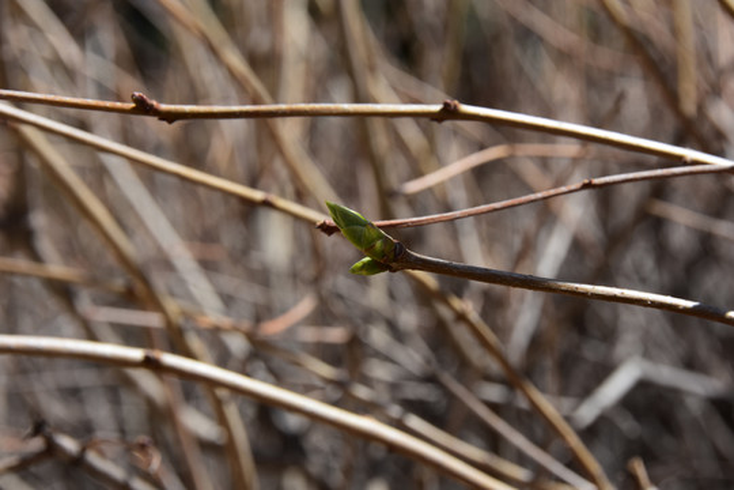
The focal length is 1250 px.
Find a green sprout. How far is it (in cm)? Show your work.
Pixel: (364, 240)
Opposite edges: (328, 202), (389, 270)
Apparent span = sqrt((389 - 328)**2 + (270 - 202)**2) = 91 px
True span ~ 1.5 cm
Depth = focal length * true span / apparent span = 1250 * 1.5 / 91 = 20.6 cm
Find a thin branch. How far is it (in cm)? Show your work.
Pixel: (490, 158)
Opposite edges: (400, 187), (581, 144)
Apparent span = sqrt((581 - 400)**2 + (187 - 144)**2) = 186 px
True span ~ 4.9 cm
Depth = focal length * true span / apparent span = 1250 * 4.9 / 186 = 32.9 cm
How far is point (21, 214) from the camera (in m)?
0.399
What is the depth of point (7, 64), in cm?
36.3
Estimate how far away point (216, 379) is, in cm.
25.0
